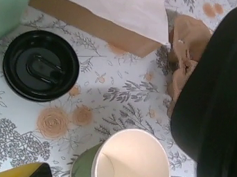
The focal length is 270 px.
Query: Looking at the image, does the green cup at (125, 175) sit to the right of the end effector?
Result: no
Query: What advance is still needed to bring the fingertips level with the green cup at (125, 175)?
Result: Still 0.191 meters.
